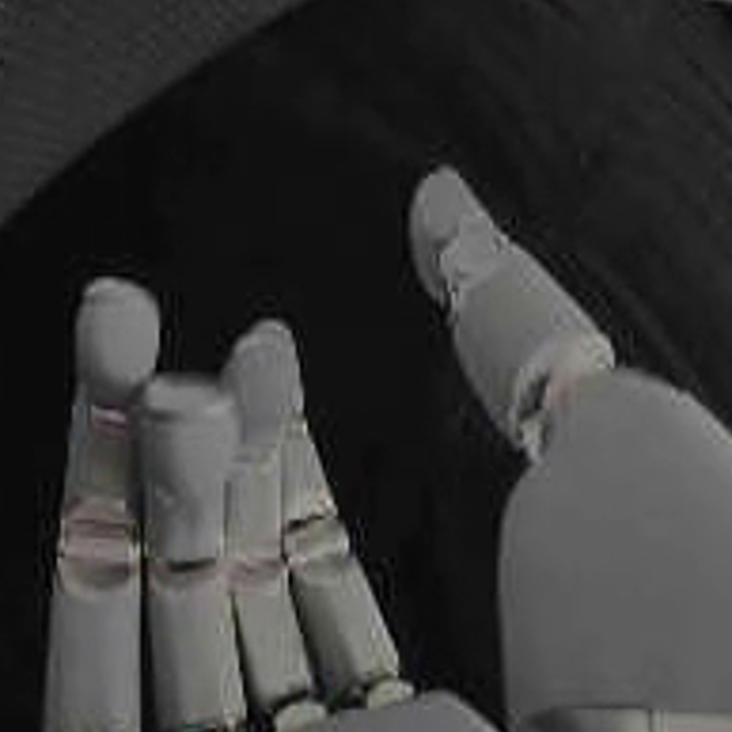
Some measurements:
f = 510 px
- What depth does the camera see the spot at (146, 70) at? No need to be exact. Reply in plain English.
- About 302 mm.
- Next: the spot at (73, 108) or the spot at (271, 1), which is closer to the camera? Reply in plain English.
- Closer: the spot at (73, 108)
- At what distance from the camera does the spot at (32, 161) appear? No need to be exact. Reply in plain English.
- About 257 mm.
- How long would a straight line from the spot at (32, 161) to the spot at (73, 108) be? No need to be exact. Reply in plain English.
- approx 35 mm
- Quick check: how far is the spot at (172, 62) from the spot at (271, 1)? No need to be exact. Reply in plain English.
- They're about 106 mm apart.
